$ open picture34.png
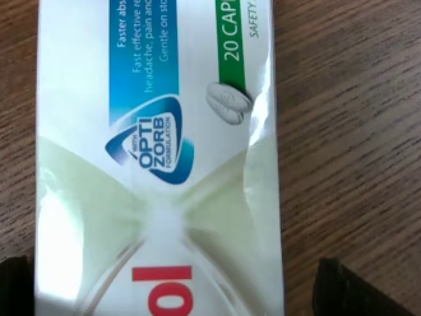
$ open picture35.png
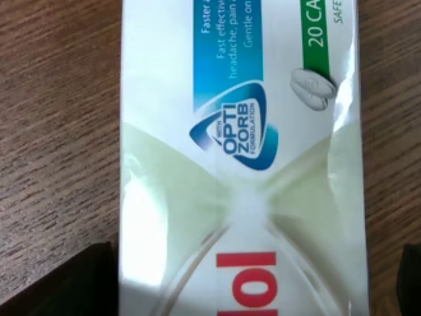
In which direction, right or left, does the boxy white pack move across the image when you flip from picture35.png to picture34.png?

left

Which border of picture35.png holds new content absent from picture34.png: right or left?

left

